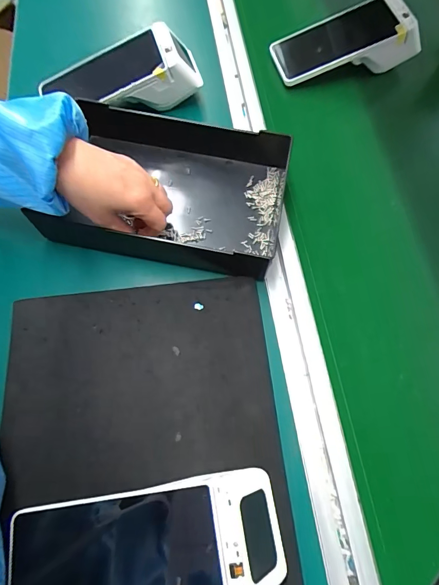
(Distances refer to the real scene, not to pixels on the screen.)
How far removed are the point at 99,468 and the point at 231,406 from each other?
0.413 ft

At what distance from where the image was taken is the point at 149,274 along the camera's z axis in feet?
1.300

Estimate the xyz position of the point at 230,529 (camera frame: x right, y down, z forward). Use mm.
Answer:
(7, 161, 240)

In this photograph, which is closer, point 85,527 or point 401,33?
point 85,527

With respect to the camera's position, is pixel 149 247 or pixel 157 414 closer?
pixel 157 414

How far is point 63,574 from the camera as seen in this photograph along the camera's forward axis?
0.290 m

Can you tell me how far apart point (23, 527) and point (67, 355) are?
0.143 meters

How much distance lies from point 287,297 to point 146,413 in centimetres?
19.3

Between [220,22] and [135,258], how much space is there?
18.77 inches

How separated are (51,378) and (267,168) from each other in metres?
0.336

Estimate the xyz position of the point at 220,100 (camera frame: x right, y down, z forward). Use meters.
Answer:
(0.001, -0.267, 0.493)

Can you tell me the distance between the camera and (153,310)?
36.5cm

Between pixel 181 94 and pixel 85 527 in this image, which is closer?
pixel 85 527

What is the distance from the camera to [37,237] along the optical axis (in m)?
0.390

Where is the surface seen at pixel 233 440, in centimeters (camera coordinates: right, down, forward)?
(1.3, 13.4, 32.1)

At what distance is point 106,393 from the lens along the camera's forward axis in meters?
0.335

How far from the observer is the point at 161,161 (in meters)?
0.435

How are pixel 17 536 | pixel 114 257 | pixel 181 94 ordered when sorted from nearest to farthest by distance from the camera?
pixel 17 536 < pixel 114 257 < pixel 181 94

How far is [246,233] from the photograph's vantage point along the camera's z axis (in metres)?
0.403

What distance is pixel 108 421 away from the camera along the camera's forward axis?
32.4cm

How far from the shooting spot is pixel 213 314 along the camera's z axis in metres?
0.366

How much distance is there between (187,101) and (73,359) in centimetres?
37.0

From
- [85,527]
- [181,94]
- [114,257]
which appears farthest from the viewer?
[181,94]
